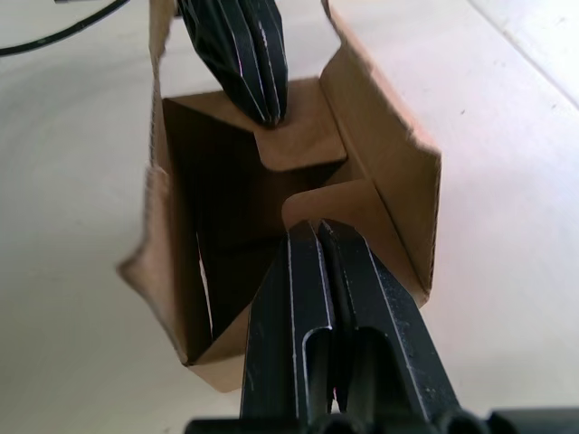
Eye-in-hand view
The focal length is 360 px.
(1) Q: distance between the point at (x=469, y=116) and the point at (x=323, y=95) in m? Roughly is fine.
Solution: Somewhere around 0.11m.
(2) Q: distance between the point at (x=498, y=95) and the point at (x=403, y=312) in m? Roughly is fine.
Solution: Somewhere around 0.21m.
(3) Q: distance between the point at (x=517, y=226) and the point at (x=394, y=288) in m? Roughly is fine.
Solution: Somewhere around 0.13m.
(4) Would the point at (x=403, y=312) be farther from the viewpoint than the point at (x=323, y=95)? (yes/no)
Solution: No.
